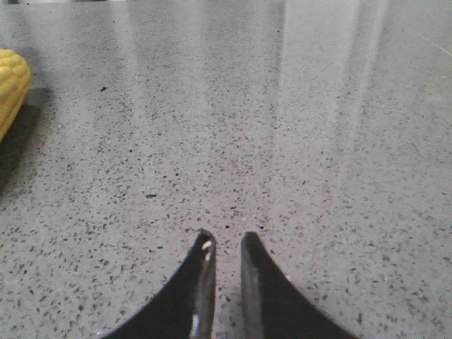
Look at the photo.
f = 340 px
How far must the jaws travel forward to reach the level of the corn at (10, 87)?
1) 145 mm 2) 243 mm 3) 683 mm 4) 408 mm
1)
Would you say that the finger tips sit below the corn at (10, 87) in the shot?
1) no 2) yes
2)
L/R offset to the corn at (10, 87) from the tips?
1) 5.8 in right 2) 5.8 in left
2)
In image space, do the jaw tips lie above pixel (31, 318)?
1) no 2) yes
2)
